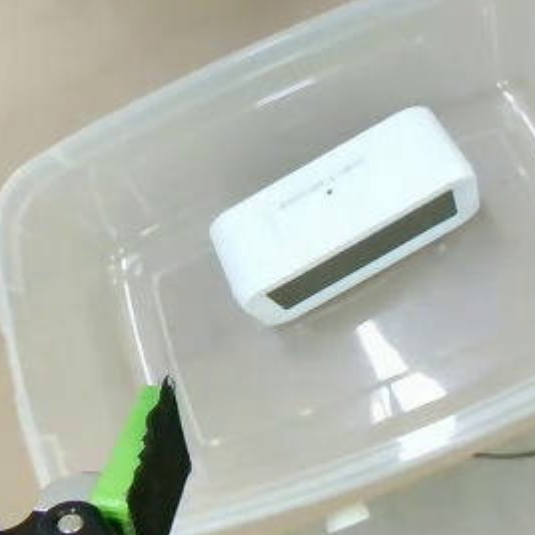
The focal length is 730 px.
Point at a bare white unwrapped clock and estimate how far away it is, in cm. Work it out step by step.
Location: (340, 212)
Edges: (228, 283), (460, 150)
Apparent size = sqrt((460 - 228)^2 + (283 - 150)^2) = 267 px
True size ≈ 13.2 cm
Distance = focal length * true size / apparent size = 730 * 13.2 / 267 = 36.1 cm
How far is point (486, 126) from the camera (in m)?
0.427
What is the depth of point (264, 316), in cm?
38.4
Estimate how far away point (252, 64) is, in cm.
36.3
